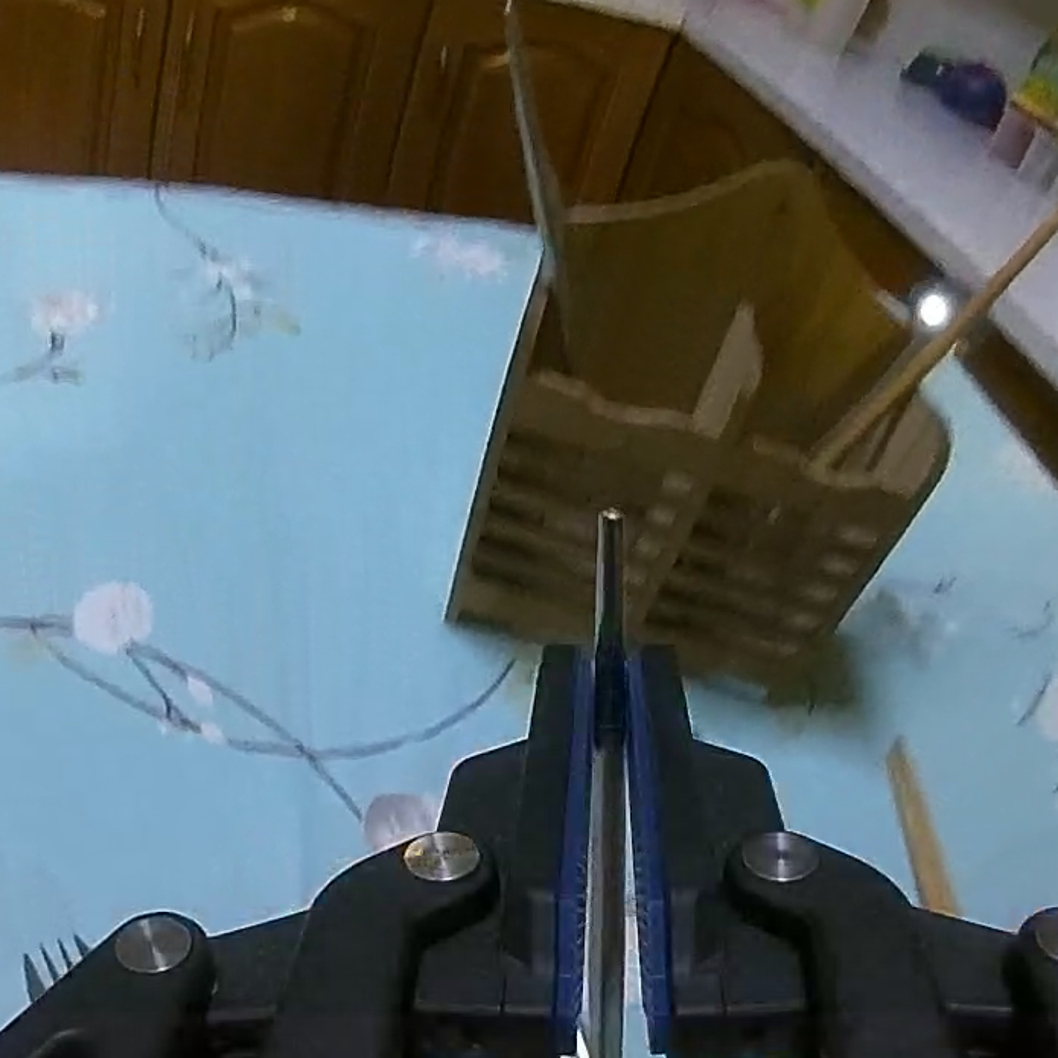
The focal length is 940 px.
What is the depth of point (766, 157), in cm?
106.3
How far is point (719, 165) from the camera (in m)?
1.166
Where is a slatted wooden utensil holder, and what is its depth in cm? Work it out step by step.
Location: (710, 332)
Edges: (683, 662), (739, 173)
Size in pixels = sqrt((739 - 683)^2 + (662 - 173)^2) = 492 px
Real size: about 18.4 cm
Distance = focal length * real size / size in pixels = 940 * 18.4 / 492 = 35.2 cm
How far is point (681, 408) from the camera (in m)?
0.357
